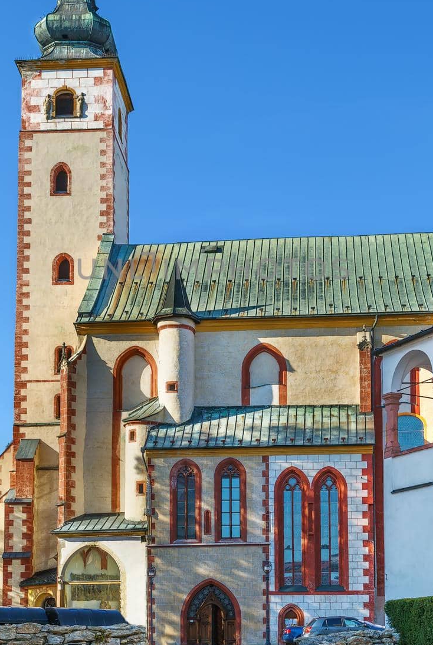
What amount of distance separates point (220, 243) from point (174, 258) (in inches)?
86.0

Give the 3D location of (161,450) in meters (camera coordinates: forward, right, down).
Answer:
(43.91, -1.98, 4.58)

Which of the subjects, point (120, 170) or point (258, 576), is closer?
point (258, 576)

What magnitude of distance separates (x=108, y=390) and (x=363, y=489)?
11.3 metres

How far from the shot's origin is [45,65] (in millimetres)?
54389

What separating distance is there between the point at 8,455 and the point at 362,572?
16508 millimetres

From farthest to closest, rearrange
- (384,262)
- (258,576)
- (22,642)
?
1. (384,262)
2. (258,576)
3. (22,642)

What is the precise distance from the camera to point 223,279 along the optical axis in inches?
1986

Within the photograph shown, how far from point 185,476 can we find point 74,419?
234 inches

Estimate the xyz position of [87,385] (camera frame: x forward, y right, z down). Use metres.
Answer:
(48.46, -5.14, 2.49)

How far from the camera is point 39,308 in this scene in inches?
2040

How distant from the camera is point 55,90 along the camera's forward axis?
54383 millimetres

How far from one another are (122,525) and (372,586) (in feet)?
30.4

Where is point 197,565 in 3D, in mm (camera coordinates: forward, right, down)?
(42750, -648, 8455)

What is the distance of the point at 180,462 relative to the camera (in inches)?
1740

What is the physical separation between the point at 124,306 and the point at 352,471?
12.0 metres

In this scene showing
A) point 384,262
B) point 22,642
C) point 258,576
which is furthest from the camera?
point 384,262

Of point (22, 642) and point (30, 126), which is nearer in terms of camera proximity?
point (22, 642)

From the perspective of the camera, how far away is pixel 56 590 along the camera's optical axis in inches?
1804

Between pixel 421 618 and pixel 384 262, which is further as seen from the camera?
pixel 384 262

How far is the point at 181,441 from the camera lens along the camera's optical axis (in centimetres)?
4443

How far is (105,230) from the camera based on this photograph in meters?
52.9

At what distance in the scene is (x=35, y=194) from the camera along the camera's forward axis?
53.4 meters
